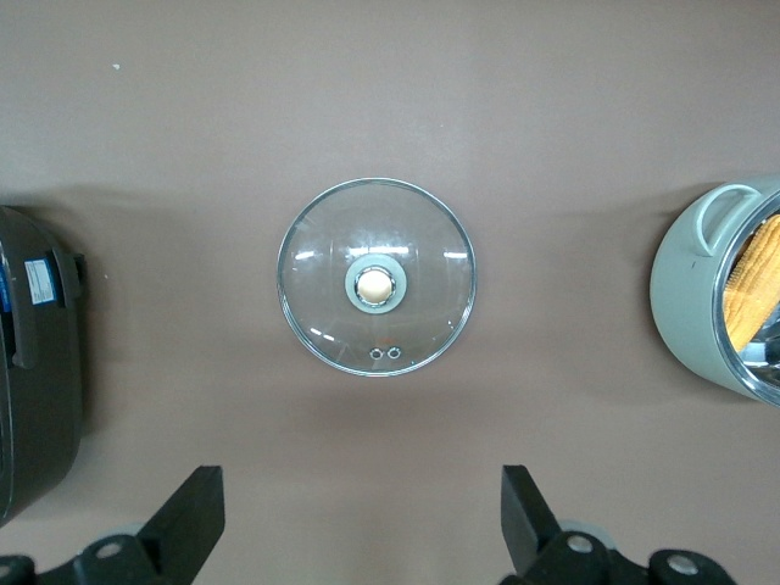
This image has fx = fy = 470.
[INFO] range to the lid near (378, 273) from gripper tips: 14.2 inches
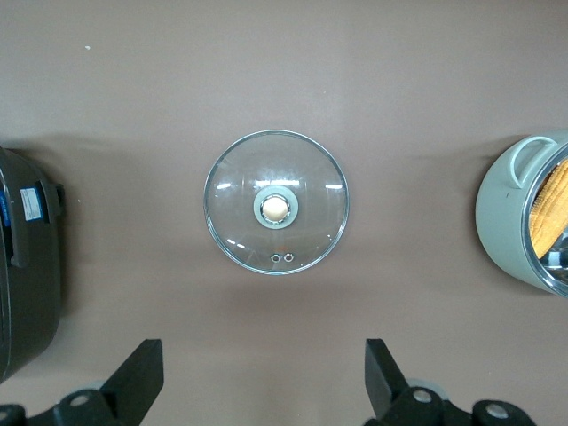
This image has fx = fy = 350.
[INFO] range to the lid near (277, 194) from gripper tips: 14.8 inches
